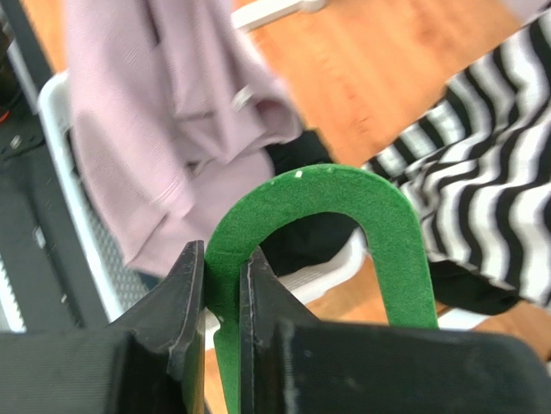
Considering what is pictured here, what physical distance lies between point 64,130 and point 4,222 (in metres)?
0.153

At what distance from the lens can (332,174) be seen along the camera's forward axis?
0.362 ft

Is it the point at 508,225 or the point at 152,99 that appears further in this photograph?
the point at 508,225

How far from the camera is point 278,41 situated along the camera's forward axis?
2.113ft

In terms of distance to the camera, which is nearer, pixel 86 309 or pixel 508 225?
pixel 508 225

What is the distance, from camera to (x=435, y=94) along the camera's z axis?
65.5 cm

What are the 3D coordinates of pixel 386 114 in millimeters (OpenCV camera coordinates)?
(159, -135, 630)

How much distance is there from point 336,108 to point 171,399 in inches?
23.45

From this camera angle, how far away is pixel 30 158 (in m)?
0.520

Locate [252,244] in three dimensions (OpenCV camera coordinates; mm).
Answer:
(-7, 10, 118)

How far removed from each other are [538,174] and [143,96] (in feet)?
0.962

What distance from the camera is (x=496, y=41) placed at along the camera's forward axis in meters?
0.706

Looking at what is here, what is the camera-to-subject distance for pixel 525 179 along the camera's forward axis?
343mm

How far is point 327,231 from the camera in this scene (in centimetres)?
45.2

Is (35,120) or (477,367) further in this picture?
(35,120)

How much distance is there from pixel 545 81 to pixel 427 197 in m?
0.141

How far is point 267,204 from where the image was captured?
0.112 metres
